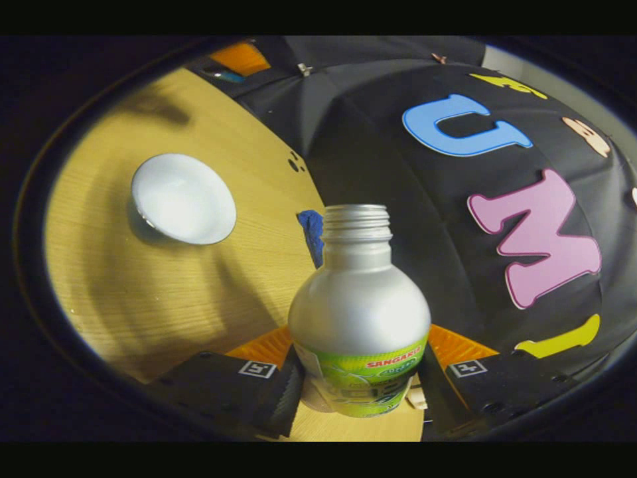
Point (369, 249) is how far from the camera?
About 8.4 centimetres
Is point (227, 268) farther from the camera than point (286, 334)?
Yes
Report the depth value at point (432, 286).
About 39.4 centimetres
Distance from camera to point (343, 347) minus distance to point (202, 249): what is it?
About -8.2 centimetres
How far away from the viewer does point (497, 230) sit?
About 31.0 centimetres
